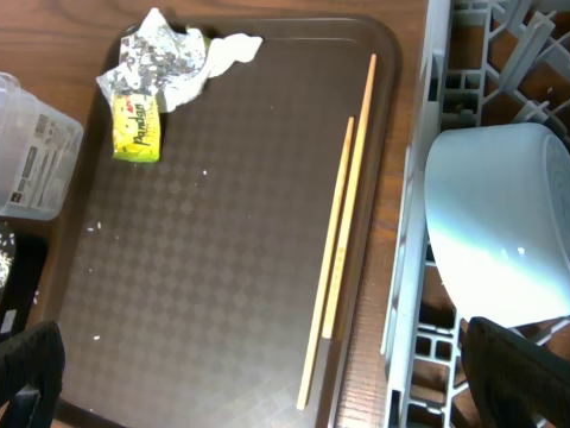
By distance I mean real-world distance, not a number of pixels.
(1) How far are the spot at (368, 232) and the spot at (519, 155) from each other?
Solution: 14.1 centimeters
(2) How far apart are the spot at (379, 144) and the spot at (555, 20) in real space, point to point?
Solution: 15.6 centimeters
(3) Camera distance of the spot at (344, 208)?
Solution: 32.0 centimeters
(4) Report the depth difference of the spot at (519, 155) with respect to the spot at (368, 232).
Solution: -12.8 centimeters
